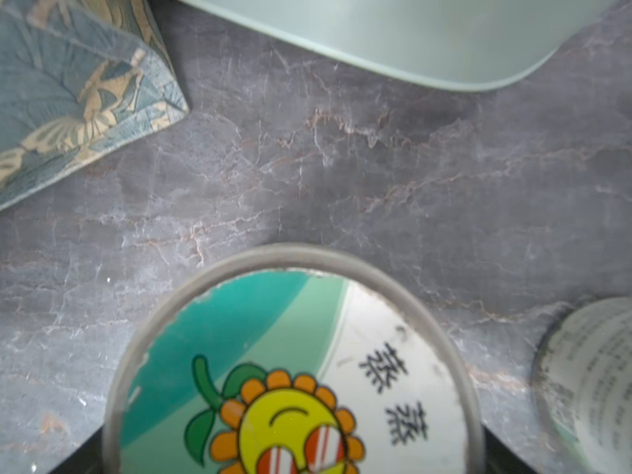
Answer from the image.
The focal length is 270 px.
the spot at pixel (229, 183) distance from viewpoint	14.3cm.
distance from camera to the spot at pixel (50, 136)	10.9cm.
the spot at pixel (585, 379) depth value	12.3cm.
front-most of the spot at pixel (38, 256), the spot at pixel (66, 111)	The spot at pixel (66, 111).
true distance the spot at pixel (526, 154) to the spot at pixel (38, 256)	27.5cm.
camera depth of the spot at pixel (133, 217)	14.3cm.
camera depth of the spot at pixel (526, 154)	14.2cm.
